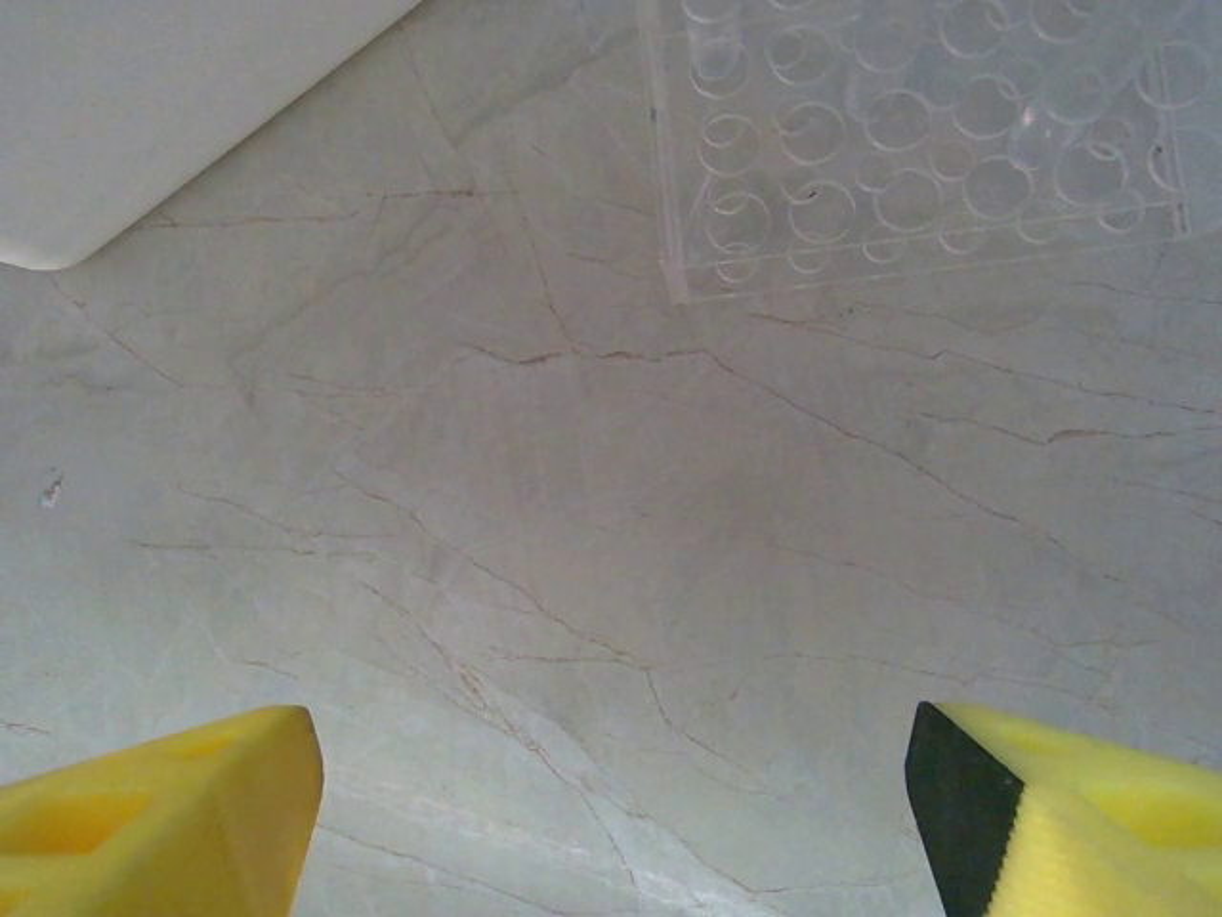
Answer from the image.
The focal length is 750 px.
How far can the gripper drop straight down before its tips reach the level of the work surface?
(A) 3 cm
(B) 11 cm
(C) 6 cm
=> (B)
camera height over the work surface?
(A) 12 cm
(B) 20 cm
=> (B)
